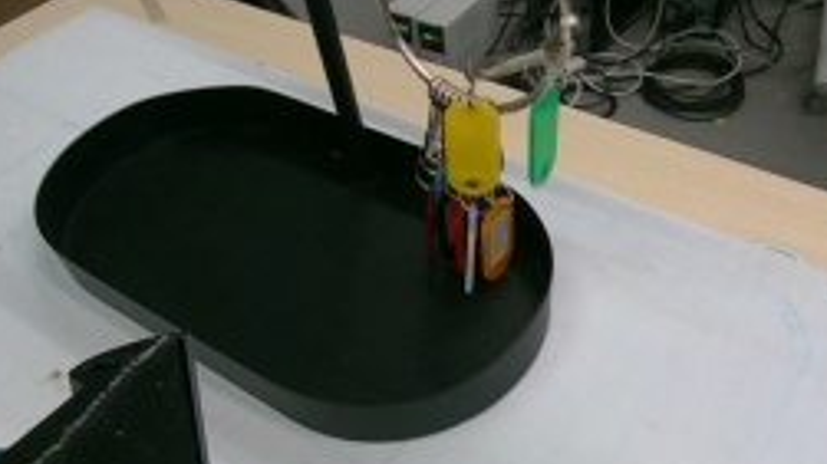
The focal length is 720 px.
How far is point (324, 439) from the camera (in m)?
0.31
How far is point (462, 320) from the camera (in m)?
0.34
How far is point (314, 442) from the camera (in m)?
0.31
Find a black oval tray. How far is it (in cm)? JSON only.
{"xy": [242, 238], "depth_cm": 39.1}
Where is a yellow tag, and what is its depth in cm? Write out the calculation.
Pixel: (469, 116)
Edge pixels: (446, 148), (499, 148)
Span in pixels = 499 - 446 = 53 px
Actual span: about 2.2 cm
Depth = focal length * actual span / span in pixels = 720 * 2.2 / 53 = 29.9 cm
